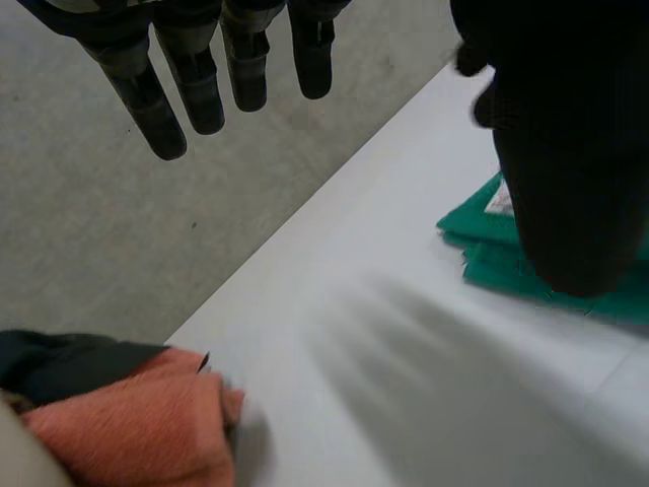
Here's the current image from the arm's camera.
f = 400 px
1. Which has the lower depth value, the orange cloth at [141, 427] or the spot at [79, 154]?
The orange cloth at [141, 427]
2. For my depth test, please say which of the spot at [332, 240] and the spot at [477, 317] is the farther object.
The spot at [332, 240]
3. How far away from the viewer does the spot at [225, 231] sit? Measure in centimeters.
64.2 centimeters
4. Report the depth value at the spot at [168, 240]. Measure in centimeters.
61.4 centimeters
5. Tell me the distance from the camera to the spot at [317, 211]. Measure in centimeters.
59.3 centimeters
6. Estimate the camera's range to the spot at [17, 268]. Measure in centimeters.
55.2 centimeters
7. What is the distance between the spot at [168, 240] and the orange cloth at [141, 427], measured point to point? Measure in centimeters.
44.1 centimeters
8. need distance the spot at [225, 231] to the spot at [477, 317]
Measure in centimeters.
47.8 centimeters
